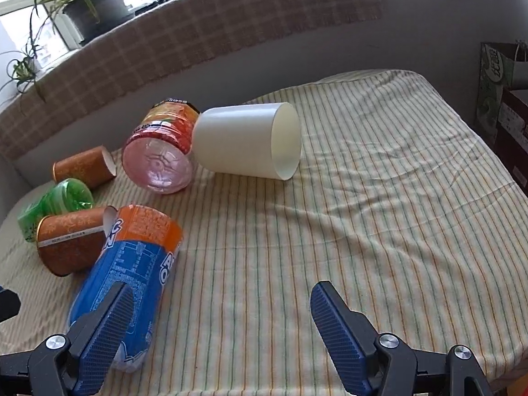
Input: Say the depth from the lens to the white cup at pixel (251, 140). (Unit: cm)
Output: 23.9
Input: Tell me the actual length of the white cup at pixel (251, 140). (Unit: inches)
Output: 4.3
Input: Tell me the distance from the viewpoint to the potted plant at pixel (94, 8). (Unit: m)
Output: 0.444
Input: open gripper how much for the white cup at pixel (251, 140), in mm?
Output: 67
